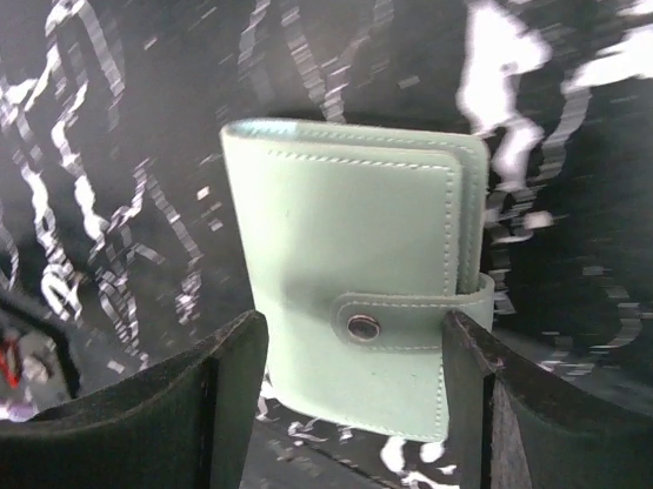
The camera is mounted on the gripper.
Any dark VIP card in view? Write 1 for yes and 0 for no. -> 0
Q: distance between the spot at pixel (21, 65) and the spot at pixel (304, 168)? I need it in mm. -> 143 mm
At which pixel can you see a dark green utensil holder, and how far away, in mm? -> not in this picture
